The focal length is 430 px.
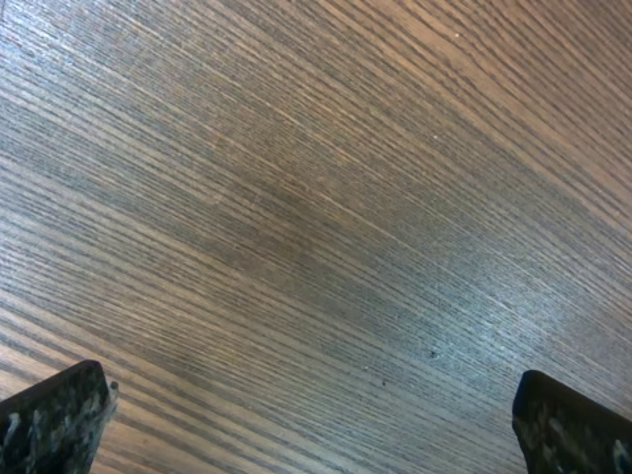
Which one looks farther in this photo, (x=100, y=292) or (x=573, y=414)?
(x=100, y=292)

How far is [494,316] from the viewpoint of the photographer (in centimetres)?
15.7

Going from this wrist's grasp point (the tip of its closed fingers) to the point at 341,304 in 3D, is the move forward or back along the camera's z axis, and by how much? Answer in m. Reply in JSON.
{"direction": "forward", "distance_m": 0.049}

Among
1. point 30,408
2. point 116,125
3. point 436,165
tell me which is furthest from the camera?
point 436,165

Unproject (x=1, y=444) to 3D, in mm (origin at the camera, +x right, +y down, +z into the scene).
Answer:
(-48, 31, 64)

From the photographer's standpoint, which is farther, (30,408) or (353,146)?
(353,146)

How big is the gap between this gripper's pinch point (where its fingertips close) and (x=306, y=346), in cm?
4.9

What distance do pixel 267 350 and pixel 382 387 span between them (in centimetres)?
4.5

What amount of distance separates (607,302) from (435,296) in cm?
7.4

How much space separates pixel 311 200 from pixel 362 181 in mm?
18

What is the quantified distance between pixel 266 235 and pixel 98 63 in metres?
0.067

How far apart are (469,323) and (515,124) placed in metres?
0.071

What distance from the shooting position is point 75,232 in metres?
0.123

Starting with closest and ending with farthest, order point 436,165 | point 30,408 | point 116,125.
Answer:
point 30,408, point 116,125, point 436,165

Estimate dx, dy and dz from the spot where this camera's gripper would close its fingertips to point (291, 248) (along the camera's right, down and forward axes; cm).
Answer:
(-0.7, -3.0, 4.2)

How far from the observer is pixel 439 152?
0.140 meters

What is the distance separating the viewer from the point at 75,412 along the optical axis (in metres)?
0.083

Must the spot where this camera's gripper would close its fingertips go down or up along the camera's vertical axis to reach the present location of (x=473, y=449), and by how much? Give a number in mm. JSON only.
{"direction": "down", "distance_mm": 50}

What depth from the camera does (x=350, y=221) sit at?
0.139 meters

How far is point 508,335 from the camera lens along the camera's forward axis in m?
0.160

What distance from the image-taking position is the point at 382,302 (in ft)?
0.481

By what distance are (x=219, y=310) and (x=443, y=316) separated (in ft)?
0.256

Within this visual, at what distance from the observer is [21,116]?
11.5 cm

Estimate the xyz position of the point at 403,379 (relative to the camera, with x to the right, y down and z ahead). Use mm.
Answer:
(32, 52, 154)

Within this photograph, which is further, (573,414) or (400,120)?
(400,120)

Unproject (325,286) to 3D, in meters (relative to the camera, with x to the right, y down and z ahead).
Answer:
(0.003, 0.016, 0.141)

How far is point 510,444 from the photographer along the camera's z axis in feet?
0.557
